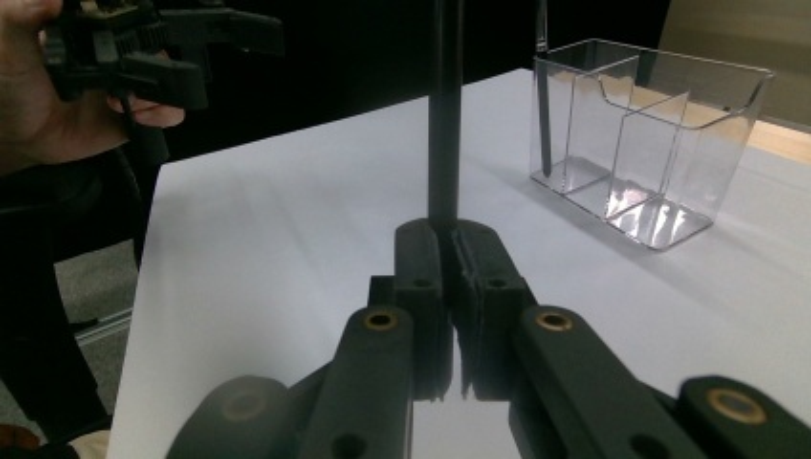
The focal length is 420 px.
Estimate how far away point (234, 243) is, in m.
0.335
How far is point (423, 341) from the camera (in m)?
0.073
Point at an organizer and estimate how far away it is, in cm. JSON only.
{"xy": [657, 152], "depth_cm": 23.5}
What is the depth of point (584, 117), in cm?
27.4
